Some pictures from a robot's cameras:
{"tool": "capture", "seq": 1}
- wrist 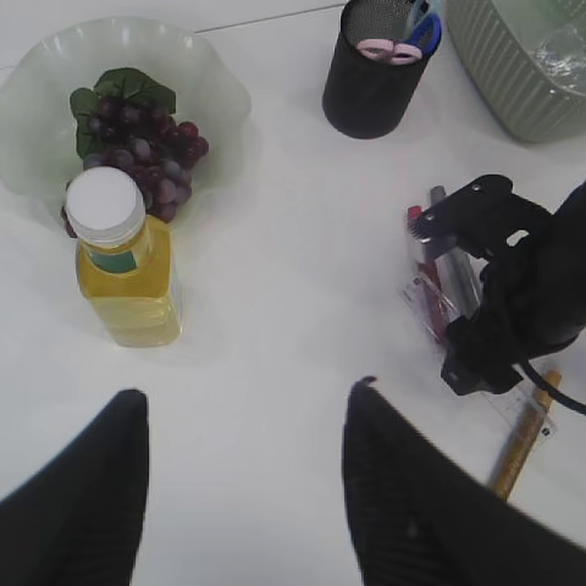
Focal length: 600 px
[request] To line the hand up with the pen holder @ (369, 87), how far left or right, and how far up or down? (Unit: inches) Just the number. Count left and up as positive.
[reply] -4, +1
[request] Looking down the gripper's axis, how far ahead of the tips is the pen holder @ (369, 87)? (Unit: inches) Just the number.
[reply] 17
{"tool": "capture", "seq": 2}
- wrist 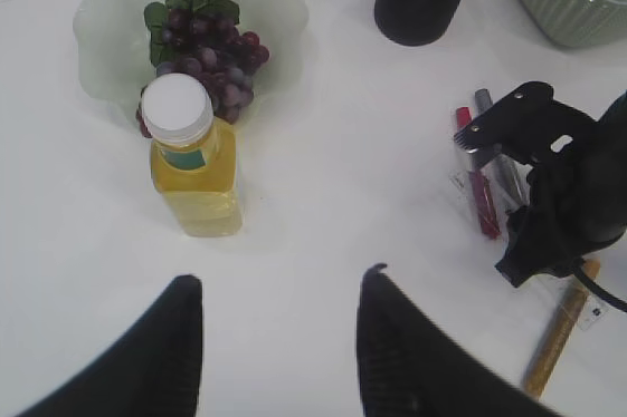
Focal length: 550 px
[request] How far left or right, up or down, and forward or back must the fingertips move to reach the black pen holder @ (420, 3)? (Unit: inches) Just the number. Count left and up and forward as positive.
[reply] -5, +1, +17
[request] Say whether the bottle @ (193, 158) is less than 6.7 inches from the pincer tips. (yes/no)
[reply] no
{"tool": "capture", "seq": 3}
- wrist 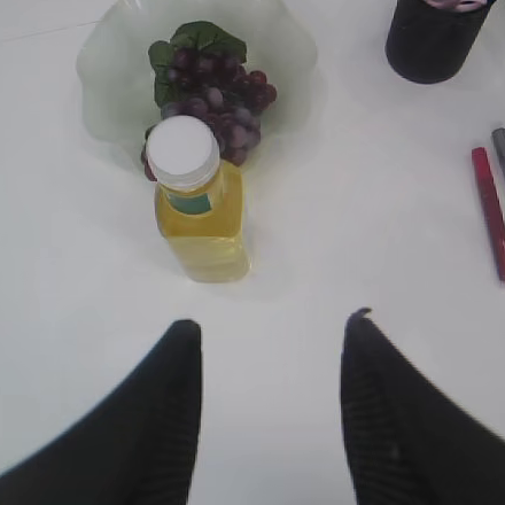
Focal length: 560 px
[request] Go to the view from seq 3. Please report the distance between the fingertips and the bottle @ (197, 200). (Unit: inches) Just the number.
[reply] 9
